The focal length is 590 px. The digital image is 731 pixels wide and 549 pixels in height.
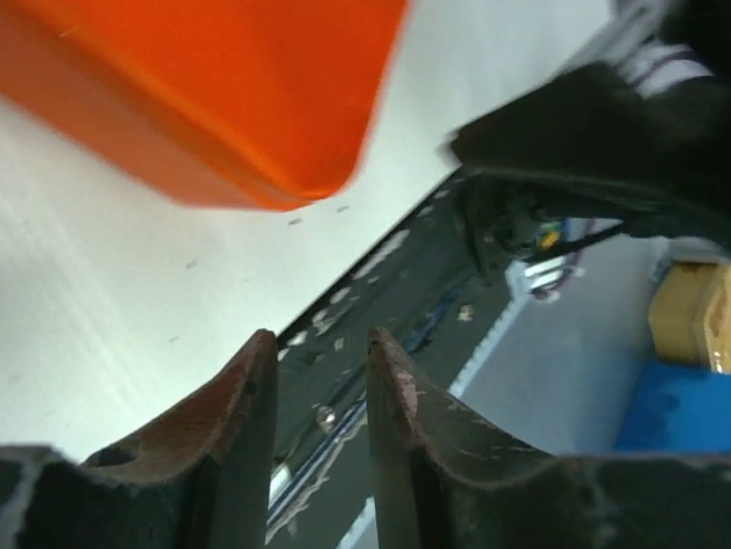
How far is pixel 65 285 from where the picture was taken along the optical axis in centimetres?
19.0

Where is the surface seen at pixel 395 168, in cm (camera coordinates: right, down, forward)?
(1.6, -5.8, 32.1)

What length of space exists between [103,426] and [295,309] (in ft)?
0.326

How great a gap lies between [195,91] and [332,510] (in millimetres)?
228

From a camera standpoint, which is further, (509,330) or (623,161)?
(509,330)

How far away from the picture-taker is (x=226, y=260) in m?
0.240

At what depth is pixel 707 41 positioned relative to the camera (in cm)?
20.8

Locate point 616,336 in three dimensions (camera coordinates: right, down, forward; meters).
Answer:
(0.257, 0.064, 0.619)

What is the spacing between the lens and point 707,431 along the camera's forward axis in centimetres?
62.4

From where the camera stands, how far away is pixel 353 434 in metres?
0.308

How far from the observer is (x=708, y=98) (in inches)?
8.33

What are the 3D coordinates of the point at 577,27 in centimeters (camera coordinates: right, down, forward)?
(17.4, -20.4, 49.0)

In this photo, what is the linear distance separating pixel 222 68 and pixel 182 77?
14 millimetres

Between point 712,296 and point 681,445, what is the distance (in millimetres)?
165

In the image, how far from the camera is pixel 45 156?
0.595ft

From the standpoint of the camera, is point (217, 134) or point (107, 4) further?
point (217, 134)

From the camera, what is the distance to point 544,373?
49.2 cm

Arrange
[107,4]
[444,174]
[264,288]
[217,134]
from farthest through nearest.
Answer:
[444,174] > [264,288] > [217,134] > [107,4]

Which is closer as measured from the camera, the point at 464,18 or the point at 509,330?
the point at 464,18

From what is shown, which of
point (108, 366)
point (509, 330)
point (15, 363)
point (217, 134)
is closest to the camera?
point (217, 134)

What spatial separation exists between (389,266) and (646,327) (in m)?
0.491

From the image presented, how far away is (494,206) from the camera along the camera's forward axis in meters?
0.390

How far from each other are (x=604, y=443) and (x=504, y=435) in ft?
1.995
